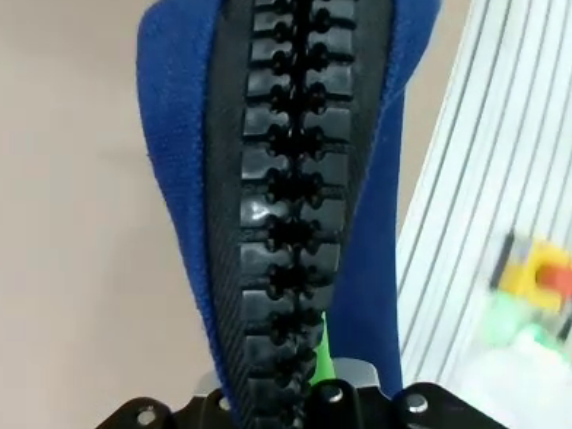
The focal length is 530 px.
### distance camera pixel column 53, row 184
It's roughly 39.3 cm from the lens.

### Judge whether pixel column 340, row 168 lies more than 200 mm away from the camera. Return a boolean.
False

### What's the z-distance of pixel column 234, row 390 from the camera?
About 8.7 cm from the camera.

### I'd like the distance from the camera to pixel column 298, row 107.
About 8.1 cm from the camera.

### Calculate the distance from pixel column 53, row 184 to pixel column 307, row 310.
About 36.4 cm.

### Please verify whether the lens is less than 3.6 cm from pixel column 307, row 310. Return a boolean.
False

